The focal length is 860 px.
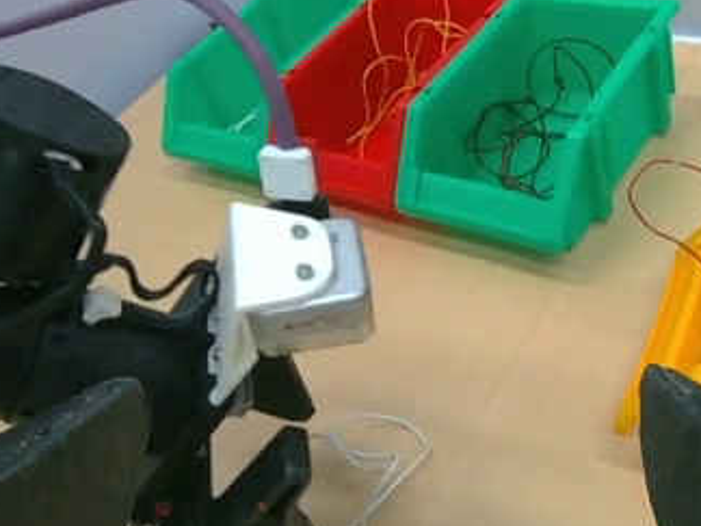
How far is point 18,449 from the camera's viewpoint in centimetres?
11.0

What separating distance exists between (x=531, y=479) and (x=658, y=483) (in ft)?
0.93

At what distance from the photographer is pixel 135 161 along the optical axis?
0.77 metres

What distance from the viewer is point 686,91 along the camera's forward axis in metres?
0.58

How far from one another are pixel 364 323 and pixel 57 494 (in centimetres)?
18.2

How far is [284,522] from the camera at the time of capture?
0.34 m

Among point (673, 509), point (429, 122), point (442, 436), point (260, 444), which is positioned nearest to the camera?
point (673, 509)

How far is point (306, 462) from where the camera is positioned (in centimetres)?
30.5

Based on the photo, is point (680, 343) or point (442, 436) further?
point (442, 436)

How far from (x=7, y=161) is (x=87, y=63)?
641mm

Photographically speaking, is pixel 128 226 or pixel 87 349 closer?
pixel 87 349

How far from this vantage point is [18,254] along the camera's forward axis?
0.28 meters

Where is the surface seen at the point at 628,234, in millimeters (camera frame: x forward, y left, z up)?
(502, -167, 17)

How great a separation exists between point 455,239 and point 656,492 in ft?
1.37

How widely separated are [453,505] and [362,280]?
17.7cm

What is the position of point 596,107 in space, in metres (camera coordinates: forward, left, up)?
(0.475, -0.139, 0.088)

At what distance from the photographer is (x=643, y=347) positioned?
400 mm

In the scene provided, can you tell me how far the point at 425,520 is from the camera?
412 mm

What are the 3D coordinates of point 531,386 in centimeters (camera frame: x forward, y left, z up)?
(44.7, -9.6, -6.6)

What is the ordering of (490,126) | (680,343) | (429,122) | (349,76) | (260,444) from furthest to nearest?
(349,76) → (490,126) → (429,122) → (260,444) → (680,343)

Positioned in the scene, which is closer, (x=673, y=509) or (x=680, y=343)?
(x=673, y=509)

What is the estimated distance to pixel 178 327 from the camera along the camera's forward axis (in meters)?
0.33

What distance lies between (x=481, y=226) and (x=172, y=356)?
0.792 ft
